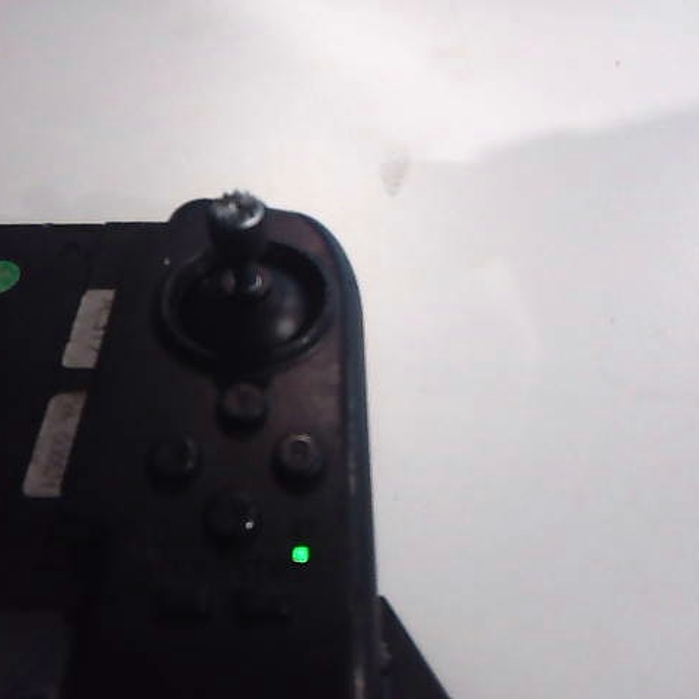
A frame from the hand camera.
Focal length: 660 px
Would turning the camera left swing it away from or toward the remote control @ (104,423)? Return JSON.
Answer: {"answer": "toward"}
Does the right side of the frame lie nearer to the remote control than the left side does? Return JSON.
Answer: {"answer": "no"}
